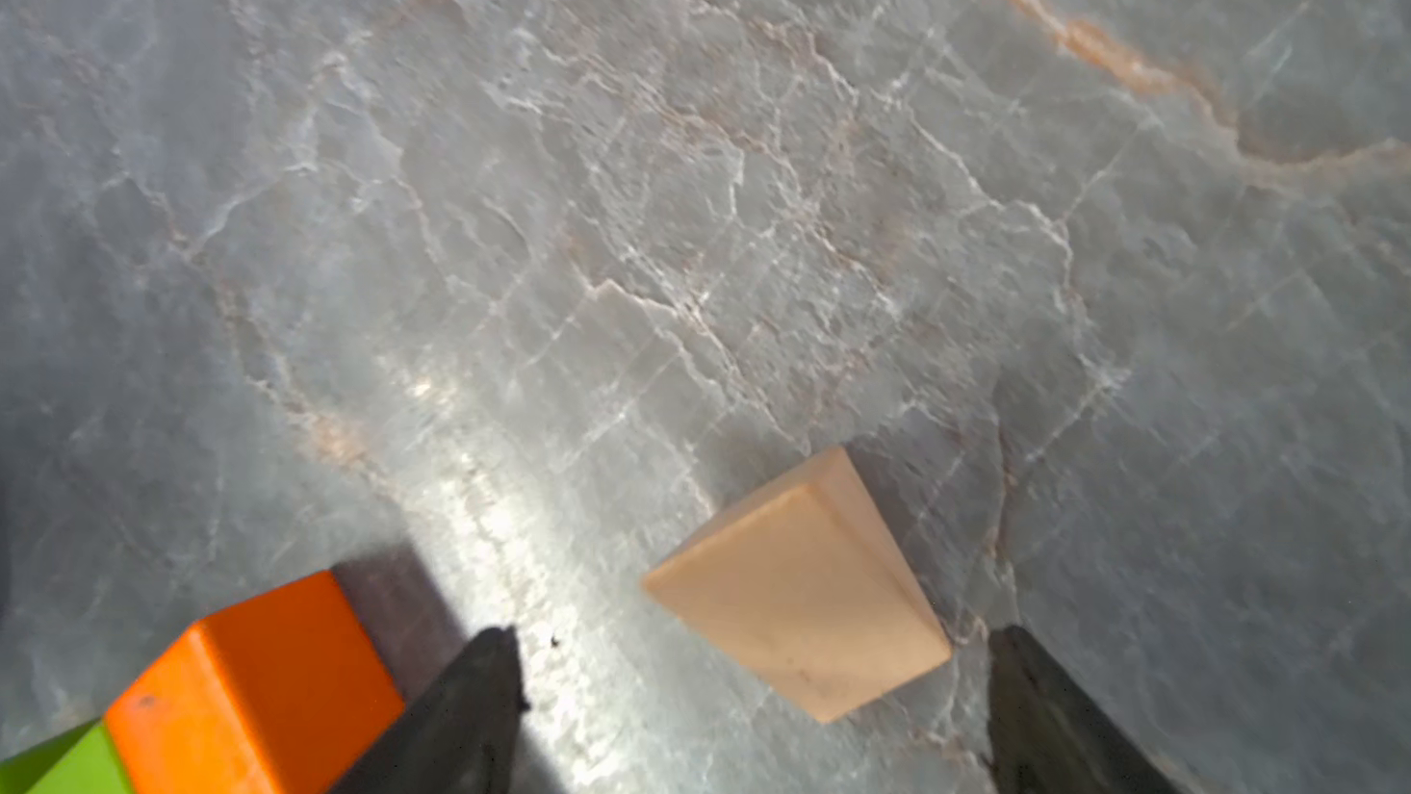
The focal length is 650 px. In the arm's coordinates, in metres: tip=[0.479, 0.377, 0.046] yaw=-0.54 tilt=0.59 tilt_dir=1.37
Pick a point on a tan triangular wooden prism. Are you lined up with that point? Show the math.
Tan triangular wooden prism: at (786, 580)
Spot straight below the gripper: (758, 645)
Gap right in the image ≈ 0.005 m
Gap up in the image ≈ 0.011 m
Image right, in the arm's axes = (cos(yaw), sin(yaw)) = (cos(-0.54), sin(-0.54)) = (0.858, -0.514)
Image up, in the arm's axes = (-sin(yaw), cos(yaw)) = (0.514, 0.858)
Move = gap right * image right + gap up * image up = 0.005 * (0.858, -0.514) + 0.011 * (0.514, 0.858) = (0.010, 0.007) m
Goal = tip + move = (0.479, 0.377) + (0.010, 0.007) = (0.489, 0.384) m
Length of the move = sqrt(0.010^2 + 0.007^2) = 0.012 m
Lined up (within 0.02 m)? 0.012 < 0.02, so yes
